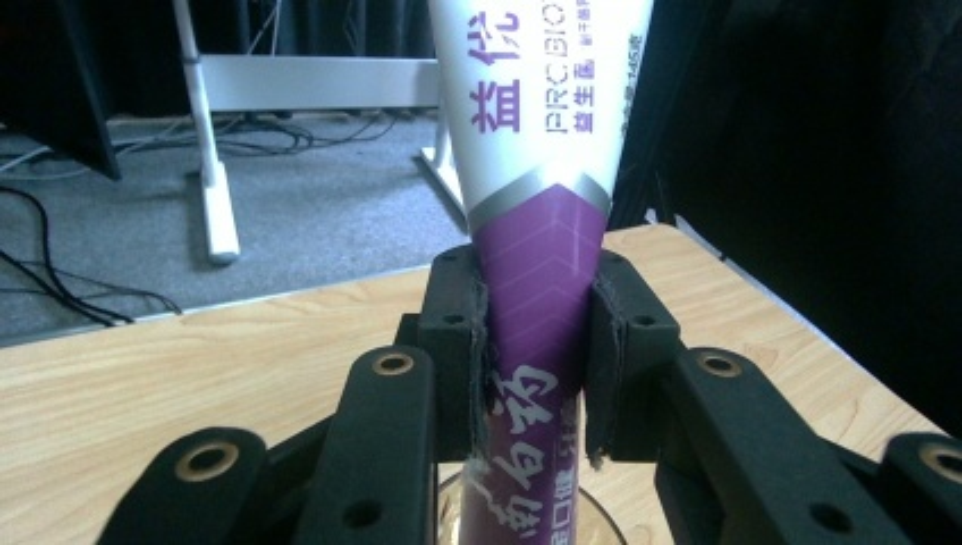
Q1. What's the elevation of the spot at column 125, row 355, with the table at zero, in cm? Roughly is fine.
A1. Roughly 0 centimetres

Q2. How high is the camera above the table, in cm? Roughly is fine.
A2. Roughly 26 centimetres

